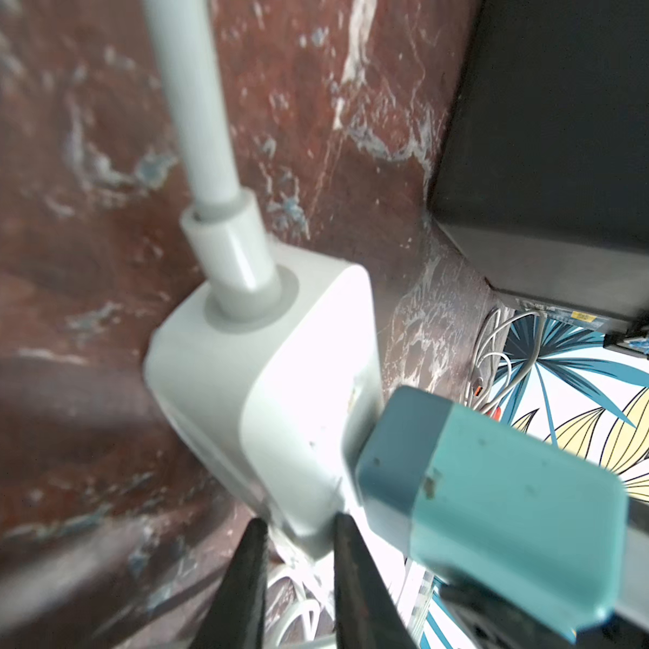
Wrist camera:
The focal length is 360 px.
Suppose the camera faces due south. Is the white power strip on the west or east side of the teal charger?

East.

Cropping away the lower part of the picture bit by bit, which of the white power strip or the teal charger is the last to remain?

The white power strip.

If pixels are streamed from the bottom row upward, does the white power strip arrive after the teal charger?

Yes.

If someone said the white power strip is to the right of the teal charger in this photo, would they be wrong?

Yes.

